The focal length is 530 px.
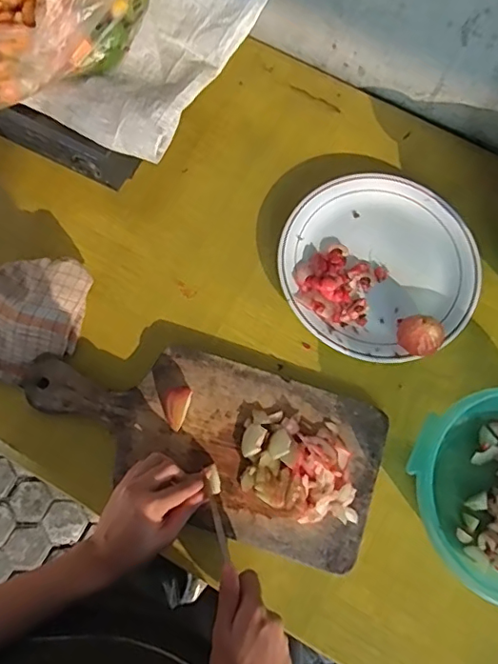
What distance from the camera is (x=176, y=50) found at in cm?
56.2

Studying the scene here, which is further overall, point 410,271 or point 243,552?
point 410,271

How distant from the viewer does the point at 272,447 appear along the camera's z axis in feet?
1.737

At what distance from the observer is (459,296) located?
0.594m

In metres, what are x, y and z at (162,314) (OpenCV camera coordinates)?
(-0.098, -0.020, 0.594)

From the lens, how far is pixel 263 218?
0.633 m

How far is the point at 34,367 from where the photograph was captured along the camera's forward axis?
560mm

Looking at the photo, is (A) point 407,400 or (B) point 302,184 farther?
(B) point 302,184

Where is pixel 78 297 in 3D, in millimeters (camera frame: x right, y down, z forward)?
(-186, -38, 573)

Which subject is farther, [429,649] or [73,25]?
[429,649]

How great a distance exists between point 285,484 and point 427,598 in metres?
0.179

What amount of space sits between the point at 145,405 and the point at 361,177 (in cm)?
36.6

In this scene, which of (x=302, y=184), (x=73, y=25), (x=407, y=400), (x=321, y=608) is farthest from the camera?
(x=302, y=184)

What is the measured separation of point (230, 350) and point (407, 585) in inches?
11.68

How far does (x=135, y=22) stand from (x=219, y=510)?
497mm

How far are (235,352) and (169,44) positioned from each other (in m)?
0.341

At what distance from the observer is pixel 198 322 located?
595 millimetres

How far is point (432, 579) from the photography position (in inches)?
21.22

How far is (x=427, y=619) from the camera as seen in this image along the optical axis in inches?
20.83

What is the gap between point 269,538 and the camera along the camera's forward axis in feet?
1.734

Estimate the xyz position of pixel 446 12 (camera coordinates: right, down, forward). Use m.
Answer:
(0.203, -0.329, 0.544)

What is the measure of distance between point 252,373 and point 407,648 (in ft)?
0.990

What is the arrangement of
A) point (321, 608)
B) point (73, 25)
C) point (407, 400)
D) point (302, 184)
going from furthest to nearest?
point (302, 184) > point (407, 400) > point (321, 608) > point (73, 25)
